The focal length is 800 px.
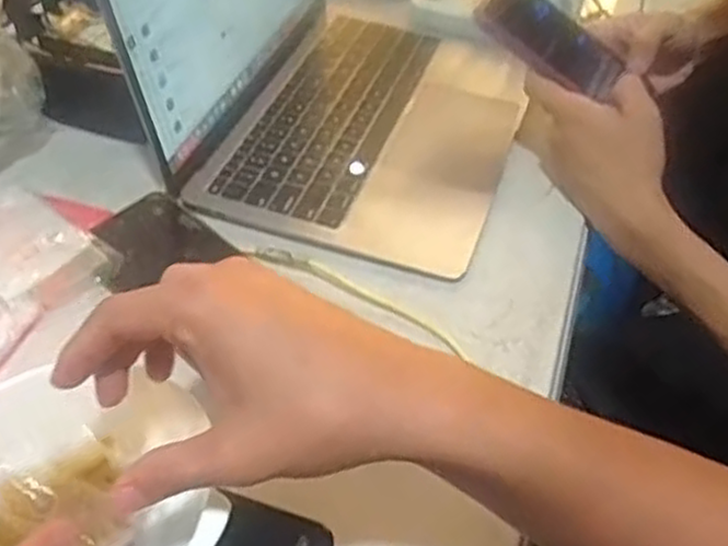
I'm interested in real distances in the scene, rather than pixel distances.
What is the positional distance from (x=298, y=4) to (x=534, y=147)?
0.256 metres

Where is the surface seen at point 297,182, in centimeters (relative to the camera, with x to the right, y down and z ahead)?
(-4.9, -6.7, 58.6)

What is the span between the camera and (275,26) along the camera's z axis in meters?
0.682

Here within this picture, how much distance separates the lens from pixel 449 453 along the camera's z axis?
287 millimetres

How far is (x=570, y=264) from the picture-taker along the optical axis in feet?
1.822

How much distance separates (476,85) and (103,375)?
47.4 cm

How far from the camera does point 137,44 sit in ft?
1.657

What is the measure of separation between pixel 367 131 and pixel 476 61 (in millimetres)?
159

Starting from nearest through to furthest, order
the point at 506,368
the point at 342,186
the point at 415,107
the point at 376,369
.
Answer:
the point at 376,369 → the point at 506,368 → the point at 342,186 → the point at 415,107

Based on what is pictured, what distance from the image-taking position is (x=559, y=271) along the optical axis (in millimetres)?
546

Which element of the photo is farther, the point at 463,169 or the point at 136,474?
the point at 463,169

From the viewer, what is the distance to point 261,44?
0.661 meters

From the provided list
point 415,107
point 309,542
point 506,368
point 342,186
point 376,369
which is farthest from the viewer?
point 415,107

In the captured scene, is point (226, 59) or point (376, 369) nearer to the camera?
point (376, 369)

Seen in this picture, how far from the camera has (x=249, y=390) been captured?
28.1 centimetres

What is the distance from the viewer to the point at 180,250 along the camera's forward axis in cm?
52.7

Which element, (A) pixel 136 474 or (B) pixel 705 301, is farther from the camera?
(B) pixel 705 301

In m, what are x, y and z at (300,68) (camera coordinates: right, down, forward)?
(-0.056, -0.179, 0.691)

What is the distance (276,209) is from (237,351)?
29.5 centimetres

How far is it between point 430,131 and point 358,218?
0.111 metres

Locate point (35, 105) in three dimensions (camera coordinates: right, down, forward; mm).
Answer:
(-248, -126, 588)

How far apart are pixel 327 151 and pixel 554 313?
217mm

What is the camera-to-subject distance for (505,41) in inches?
23.29
